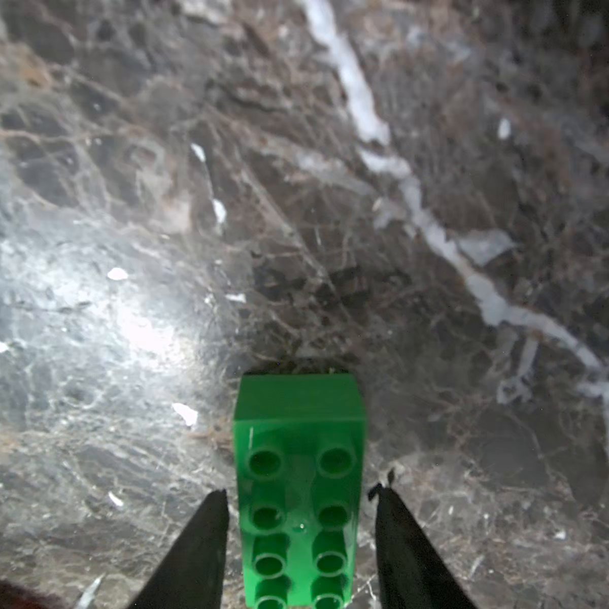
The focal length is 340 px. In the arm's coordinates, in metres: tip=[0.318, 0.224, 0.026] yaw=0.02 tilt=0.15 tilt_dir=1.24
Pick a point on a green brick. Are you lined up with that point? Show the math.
Green brick: at (298, 421)
Spot straight below the gripper: (297, 508)
Gap right in the picture ≈ 0.000 m
Gap up in the picture ≈ 0.031 m
Picture right, in the arm's axes = (cos(yaw), sin(yaw)) = (cos(0.02), sin(0.02)) = (1.000, 0.020)
Picture up, in the arm's axes = (-sin(yaw), cos(yaw)) = (-0.020, 1.000)
Move = gap right · picture right + gap up · picture up = 0.000 · (1.000, 0.020) + 0.031 · (-0.020, 1.000) = (-0.001, 0.031) m
New position = tip + move = (0.318, 0.224) + (-0.001, 0.031) = (0.317, 0.255) m
Distance to move = √((-0.001)² + 0.031²) = 0.031 m
Lined up (within 0.02 m)? 0.031 ≥ 0.02, so no
